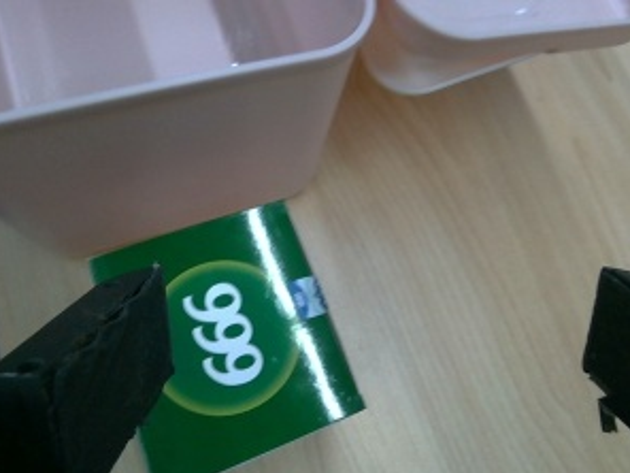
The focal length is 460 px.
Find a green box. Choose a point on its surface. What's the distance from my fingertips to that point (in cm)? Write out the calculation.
Where the fingertips would meet: at (372, 282), depth ≈ 11.2 cm
Green box: at (258, 388), depth ≈ 16.1 cm
Ahead = object depth - fingertip depth = 16.1 - 11.2 = 4.9 cm
Right of the fingertips ≈ -3.6 cm
Down from the fingertips ≈ 4.0 cm
Total distance = √(ahead² + right² + down²) = √(4.9² + (-3.6)² + 4.0²) = 7.3 cm
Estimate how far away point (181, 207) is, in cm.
21.7
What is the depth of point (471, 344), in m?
0.259
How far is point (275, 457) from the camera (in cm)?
22.5
